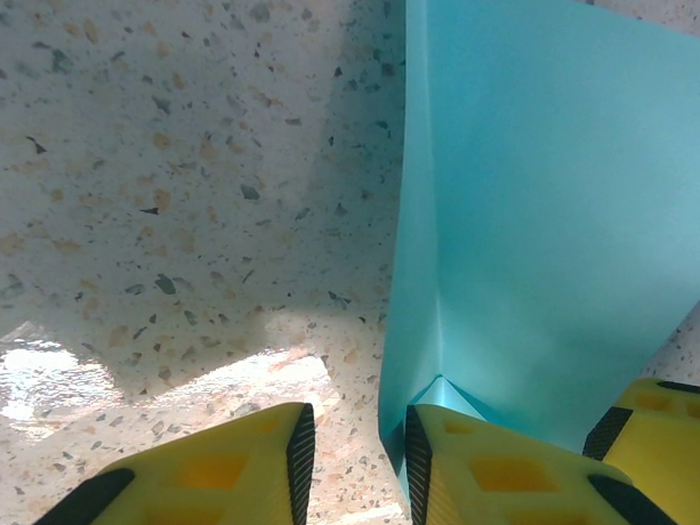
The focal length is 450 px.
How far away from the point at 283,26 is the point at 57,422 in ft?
0.315

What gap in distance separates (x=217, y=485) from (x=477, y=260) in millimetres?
74

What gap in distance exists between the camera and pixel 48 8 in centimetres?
7.4

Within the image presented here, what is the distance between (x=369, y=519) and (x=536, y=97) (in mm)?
131

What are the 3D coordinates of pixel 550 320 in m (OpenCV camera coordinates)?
(0.051, 0.014, 0.111)

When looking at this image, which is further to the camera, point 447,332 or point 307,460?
point 447,332

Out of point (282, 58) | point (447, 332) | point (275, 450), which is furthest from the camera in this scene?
point (447, 332)

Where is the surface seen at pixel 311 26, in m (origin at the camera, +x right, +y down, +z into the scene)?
(-0.008, -0.048, 0.090)

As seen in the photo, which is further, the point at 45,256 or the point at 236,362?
the point at 236,362

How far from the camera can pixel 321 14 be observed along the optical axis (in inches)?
3.53

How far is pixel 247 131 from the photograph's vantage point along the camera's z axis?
9.2cm

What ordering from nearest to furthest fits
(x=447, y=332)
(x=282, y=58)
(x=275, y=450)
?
1. (x=275, y=450)
2. (x=282, y=58)
3. (x=447, y=332)

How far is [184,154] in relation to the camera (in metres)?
0.089

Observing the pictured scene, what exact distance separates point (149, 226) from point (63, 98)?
0.027 meters

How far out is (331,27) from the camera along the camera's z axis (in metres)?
0.091

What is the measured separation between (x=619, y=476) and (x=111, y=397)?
9.8 cm

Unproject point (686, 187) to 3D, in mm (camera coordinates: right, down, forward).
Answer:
(70, -15, 90)

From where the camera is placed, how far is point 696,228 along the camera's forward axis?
0.093 meters

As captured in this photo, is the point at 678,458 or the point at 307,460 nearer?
the point at 307,460

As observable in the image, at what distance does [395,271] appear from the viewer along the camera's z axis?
0.343ft

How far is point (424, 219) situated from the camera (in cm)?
10.5

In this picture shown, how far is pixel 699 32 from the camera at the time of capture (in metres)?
0.128

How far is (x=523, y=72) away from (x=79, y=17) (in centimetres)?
8.4
